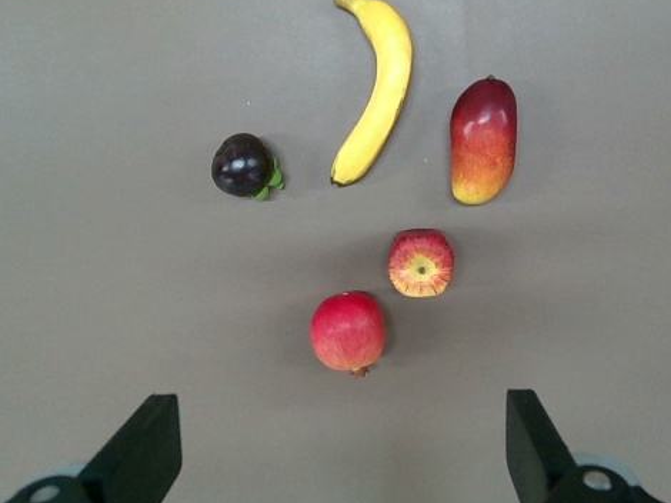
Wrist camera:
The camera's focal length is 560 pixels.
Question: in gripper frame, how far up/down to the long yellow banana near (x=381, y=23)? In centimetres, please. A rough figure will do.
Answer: The up/down move of the end effector in its own frame that lines it up with the long yellow banana near (x=381, y=23) is 19 centimetres up.

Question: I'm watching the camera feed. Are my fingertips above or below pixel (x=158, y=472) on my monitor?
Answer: In the photo, the fingertips are above pixel (x=158, y=472).

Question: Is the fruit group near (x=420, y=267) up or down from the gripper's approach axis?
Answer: In the tool frame, pointing straight at the fruit group near (x=420, y=267) requires the gripper to move down.

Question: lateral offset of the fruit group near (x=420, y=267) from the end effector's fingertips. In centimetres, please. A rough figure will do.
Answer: Around 5 centimetres to the right.

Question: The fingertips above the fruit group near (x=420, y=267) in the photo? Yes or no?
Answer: No.

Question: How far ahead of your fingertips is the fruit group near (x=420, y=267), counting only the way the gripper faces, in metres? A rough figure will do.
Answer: Close to 0.36 metres.

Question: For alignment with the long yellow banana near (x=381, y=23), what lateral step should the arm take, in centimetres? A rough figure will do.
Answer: 1 centimetre to the right to line up with the long yellow banana near (x=381, y=23).

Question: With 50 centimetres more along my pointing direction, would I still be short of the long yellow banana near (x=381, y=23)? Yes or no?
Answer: No

